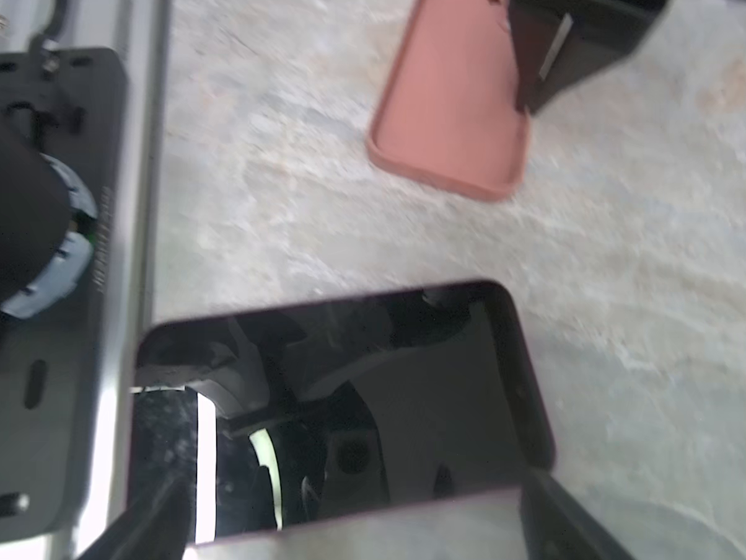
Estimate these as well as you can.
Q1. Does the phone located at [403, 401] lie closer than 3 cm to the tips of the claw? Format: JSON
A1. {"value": false}

